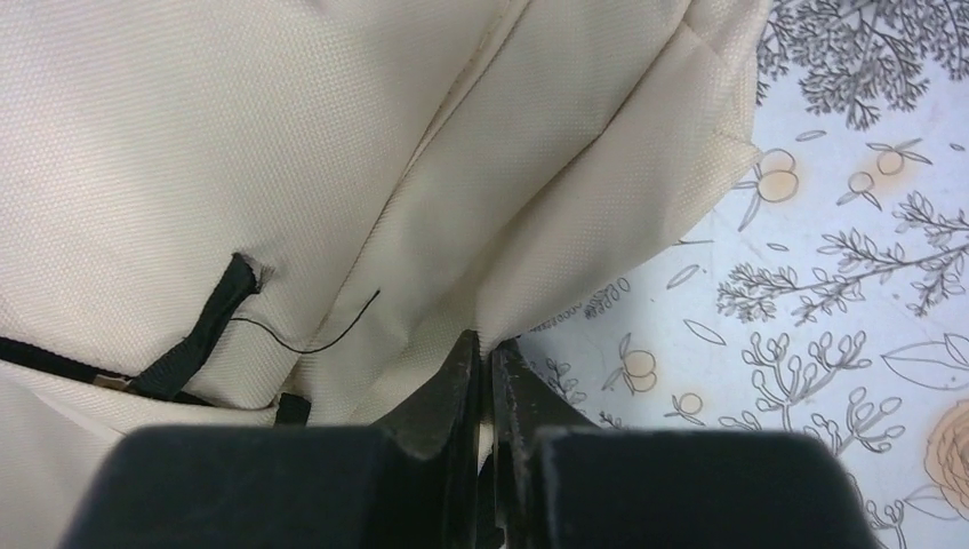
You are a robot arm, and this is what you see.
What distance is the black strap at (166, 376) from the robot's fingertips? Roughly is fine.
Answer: About 4 inches straight-line.
